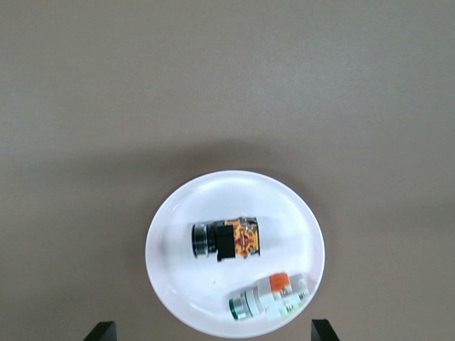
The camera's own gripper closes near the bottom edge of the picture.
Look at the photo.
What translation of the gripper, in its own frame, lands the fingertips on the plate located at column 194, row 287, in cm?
3.2 cm to the left, 5.4 cm down, 19.7 cm forward.
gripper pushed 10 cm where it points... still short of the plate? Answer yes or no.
Yes.
